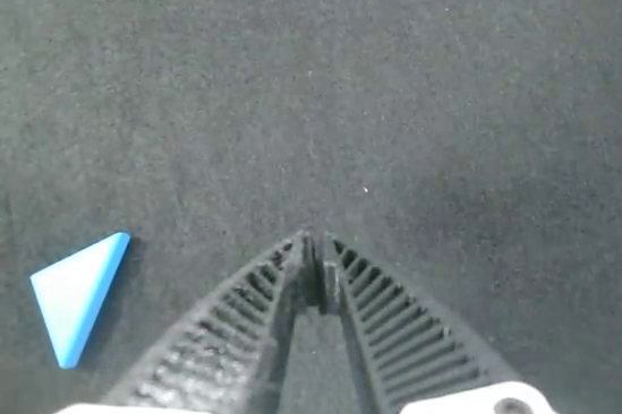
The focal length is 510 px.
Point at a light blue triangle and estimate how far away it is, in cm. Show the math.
Location: (78, 294)
Opposite edges: (33, 274), (102, 304)
Size in the image = sqrt((102 - 33)**2 + (304 - 274)**2) = 75 px
True size ~ 2.6 cm
Depth = focal length * true size / size in the image = 510 * 2.6 / 75 = 17.7 cm
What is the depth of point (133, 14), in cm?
20.3
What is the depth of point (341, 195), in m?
0.18
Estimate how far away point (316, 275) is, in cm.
12.8
